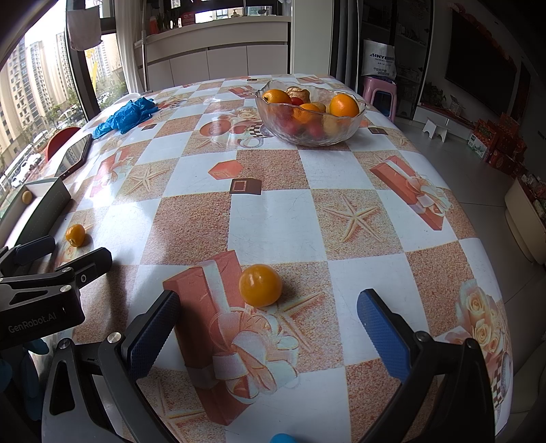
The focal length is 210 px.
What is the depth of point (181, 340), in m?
0.098
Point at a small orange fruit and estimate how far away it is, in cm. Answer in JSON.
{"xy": [260, 283], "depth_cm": 10.0}
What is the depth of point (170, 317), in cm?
9.4
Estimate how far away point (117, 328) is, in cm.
9.7
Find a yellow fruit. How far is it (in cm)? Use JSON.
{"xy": [344, 105], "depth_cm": 18.1}
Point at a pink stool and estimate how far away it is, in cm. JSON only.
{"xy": [379, 93], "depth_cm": 117.4}
